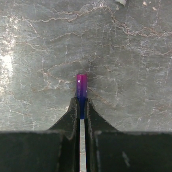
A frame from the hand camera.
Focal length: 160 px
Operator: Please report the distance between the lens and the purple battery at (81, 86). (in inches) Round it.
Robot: Its depth is about 6 in.
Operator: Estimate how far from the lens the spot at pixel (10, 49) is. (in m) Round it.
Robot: 0.14 m from the camera.
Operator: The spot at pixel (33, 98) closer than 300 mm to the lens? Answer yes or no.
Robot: yes
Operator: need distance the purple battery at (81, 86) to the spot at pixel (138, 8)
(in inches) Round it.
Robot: Estimated: 3 in.
